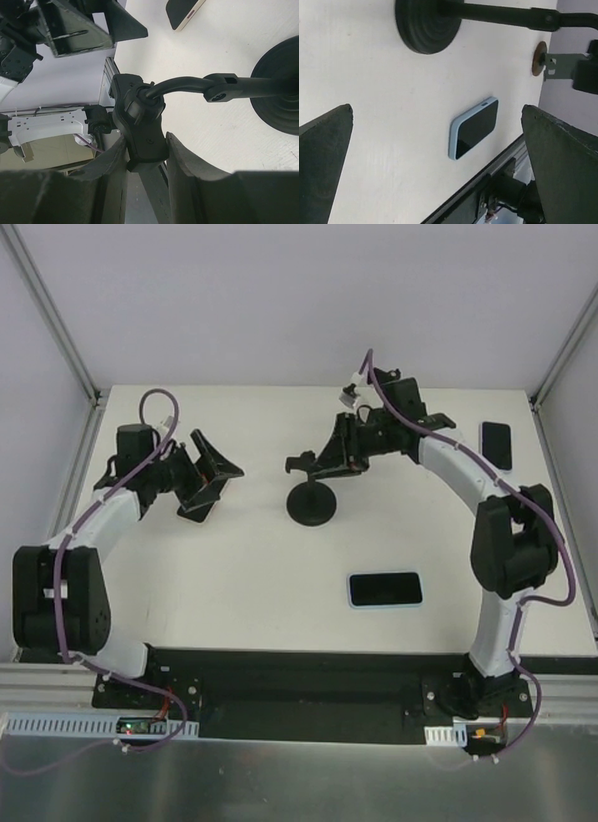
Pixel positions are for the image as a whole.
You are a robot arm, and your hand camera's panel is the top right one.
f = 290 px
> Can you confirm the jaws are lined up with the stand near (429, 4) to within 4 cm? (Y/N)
N.
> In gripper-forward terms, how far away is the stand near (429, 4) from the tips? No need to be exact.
Roughly 18 cm.
